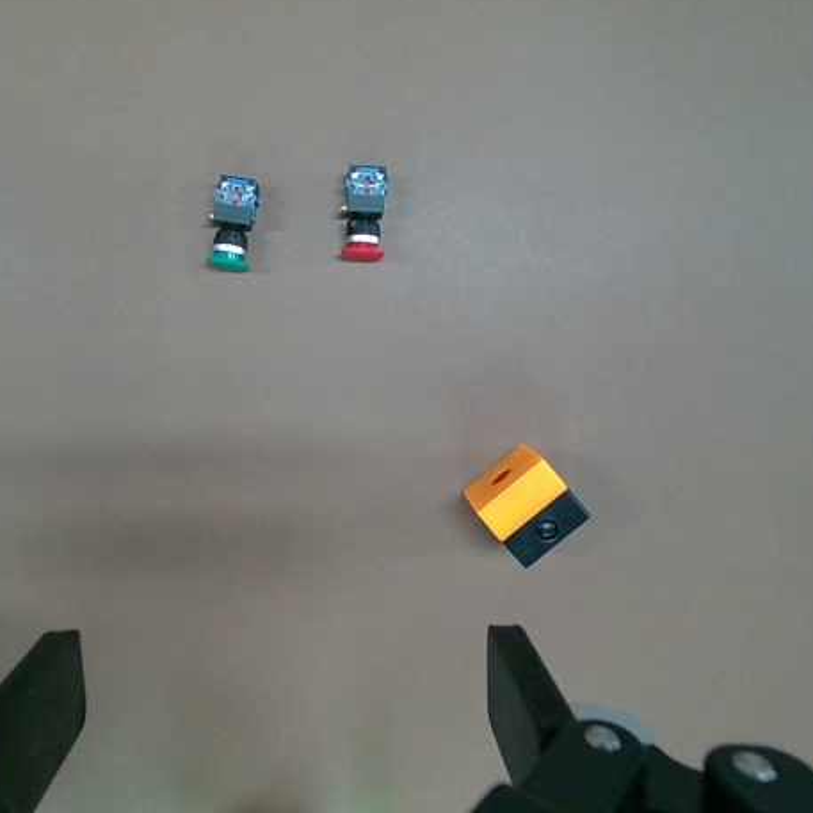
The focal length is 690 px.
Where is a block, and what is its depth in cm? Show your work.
Location: (523, 500)
Opposite edges: (494, 464), (557, 543)
Apparent size = sqrt((557 - 494)^2 + (543 - 464)^2) = 101 px
True size: about 9.0 cm
Depth = focal length * true size / apparent size = 690 * 9.0 / 101 = 61.5 cm
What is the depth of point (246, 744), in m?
0.679
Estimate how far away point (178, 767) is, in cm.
68.3
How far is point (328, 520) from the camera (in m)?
0.652
